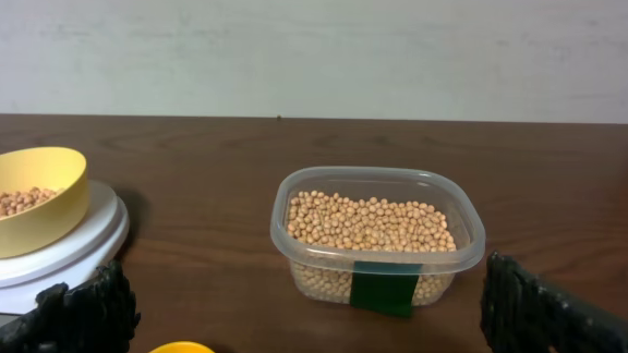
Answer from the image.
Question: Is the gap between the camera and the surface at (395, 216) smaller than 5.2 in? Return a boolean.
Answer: false

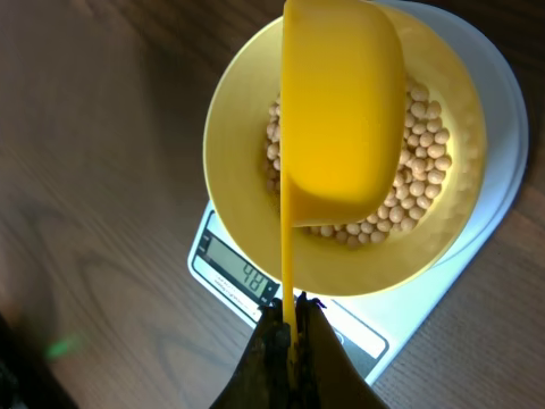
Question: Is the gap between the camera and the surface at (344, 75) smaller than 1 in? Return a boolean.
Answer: false

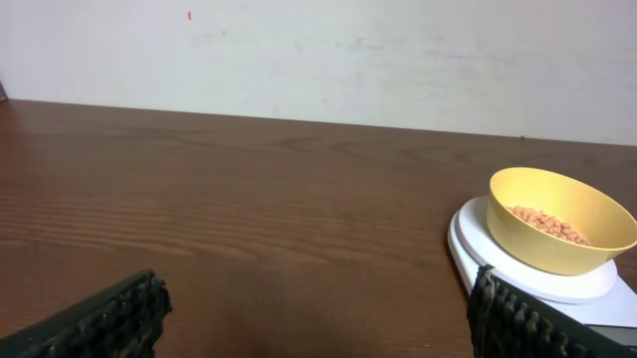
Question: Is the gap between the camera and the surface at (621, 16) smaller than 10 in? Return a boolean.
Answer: false

